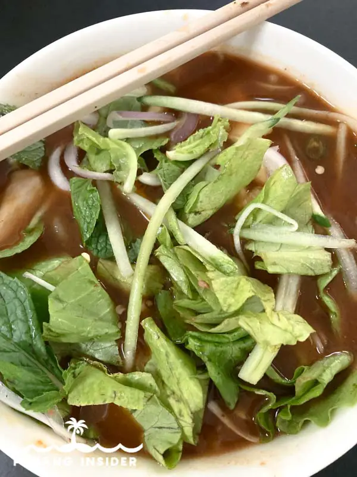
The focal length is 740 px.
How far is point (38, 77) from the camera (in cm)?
33.3
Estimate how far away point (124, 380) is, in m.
0.30
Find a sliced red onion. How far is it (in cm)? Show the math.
Location: (138, 117)
Opposite edges: (106, 118), (174, 116)
Apparent size = sqrt((174 - 106)**2 + (118 - 116)**2) = 68 px
Physical size ~ 3.1 cm
Depth = focal length * physical size / apparent size = 740 * 3.1 / 68 = 33.7 cm
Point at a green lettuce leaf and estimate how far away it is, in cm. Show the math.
Location: (177, 381)
Opposite edges: (150, 318), (196, 442)
Apparent size = sqrt((196 - 150)**2 + (442 - 318)**2) = 132 px
Physical size ~ 5.4 cm
Depth = focal length * physical size / apparent size = 740 * 5.4 / 132 = 30.3 cm
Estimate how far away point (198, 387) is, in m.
0.30
